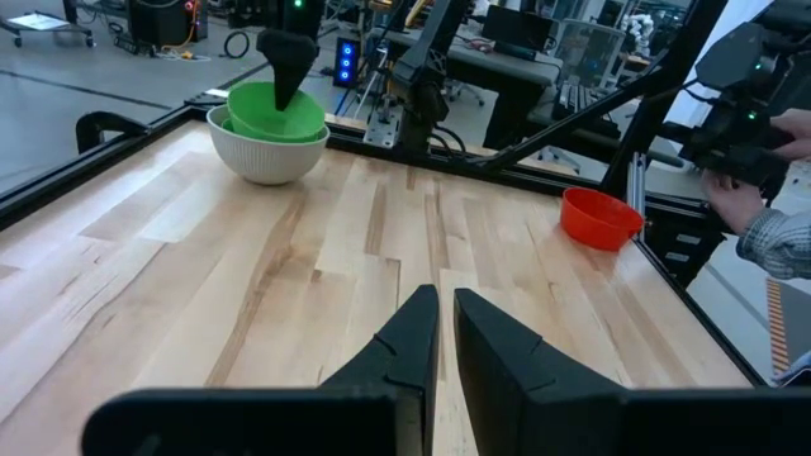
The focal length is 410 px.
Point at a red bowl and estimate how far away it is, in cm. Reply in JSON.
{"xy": [615, 227], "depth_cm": 56.7}
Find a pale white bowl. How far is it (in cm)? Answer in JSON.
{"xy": [271, 164], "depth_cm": 48.8}
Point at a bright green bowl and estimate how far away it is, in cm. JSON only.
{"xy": [292, 126], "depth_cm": 55.8}
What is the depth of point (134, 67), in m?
3.591
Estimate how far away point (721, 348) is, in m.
0.444
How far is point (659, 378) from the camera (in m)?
0.386
